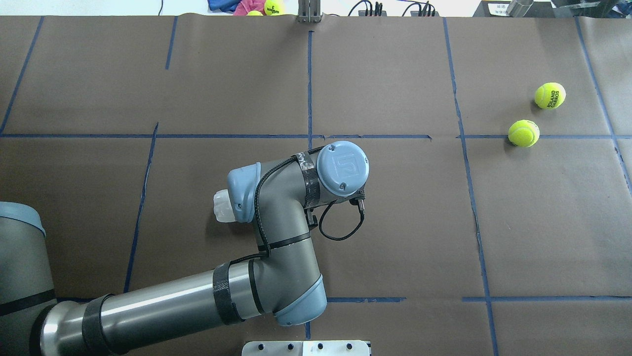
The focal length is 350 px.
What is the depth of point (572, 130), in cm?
90.3
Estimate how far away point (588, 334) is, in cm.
73.8
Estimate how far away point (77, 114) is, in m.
0.907
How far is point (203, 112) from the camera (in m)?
0.927
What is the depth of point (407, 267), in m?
0.786
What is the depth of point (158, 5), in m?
1.194
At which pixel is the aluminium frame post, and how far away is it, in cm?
(308, 11), 99.0 cm
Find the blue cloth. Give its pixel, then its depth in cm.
(228, 6), 117.1 cm
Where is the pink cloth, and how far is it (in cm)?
(245, 6), 115.9 cm
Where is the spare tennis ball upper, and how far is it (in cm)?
(271, 7), 112.4 cm
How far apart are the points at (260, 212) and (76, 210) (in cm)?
61.6
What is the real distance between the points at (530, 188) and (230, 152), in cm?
75.5
